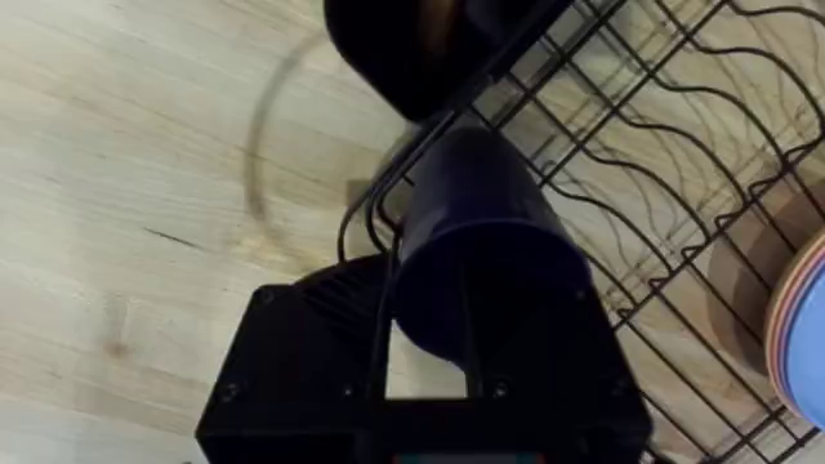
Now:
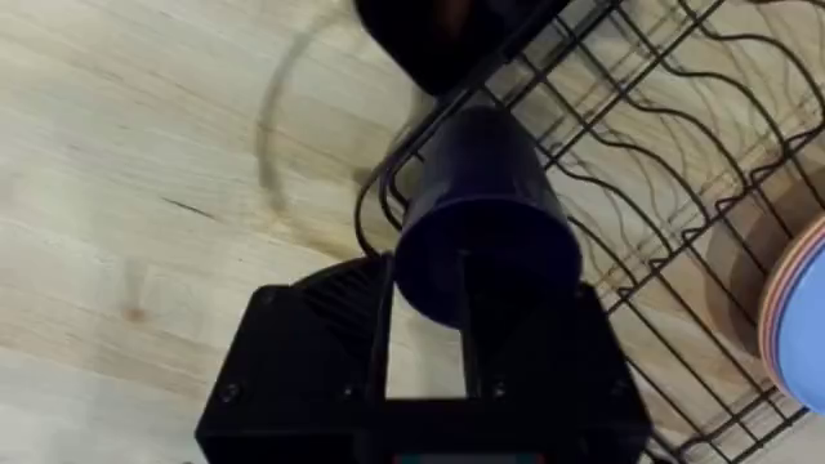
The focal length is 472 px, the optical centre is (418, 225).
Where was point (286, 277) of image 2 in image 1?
hidden
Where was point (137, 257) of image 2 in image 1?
[119, 290]
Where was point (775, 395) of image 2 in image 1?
[785, 414]
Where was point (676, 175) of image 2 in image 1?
[672, 192]
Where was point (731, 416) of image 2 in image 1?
[741, 438]
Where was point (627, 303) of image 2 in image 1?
[628, 324]
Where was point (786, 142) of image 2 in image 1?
[785, 155]
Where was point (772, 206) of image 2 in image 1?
[773, 220]
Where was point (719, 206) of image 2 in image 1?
[719, 222]
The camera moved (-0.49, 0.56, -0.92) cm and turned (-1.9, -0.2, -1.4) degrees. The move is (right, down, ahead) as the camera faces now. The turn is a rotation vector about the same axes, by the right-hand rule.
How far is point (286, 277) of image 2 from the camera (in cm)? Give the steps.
Same point in image 1: hidden, so can't triangulate
Depth ≈ 31.3 cm
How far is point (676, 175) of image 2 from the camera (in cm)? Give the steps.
Same point in image 1: (672, 192)
Lens distortion: small
Corrected for the turn = (672, 192) rotated by (1.9, 0.2, 1.4) degrees = (676, 182)
Shift in y = 182 - 175 = 7 px, too small to triangulate
Depth ≈ 29.8 cm
